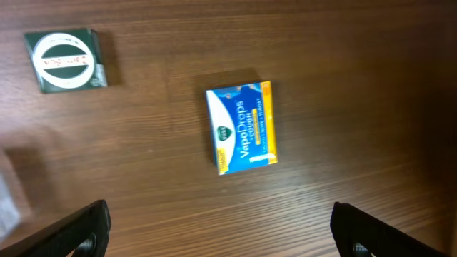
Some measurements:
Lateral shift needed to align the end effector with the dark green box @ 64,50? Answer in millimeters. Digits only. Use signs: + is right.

-174

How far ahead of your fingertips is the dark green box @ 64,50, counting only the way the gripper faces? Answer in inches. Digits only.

7.2

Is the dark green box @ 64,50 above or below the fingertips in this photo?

above

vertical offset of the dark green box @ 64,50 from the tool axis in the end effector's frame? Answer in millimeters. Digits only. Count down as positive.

-45

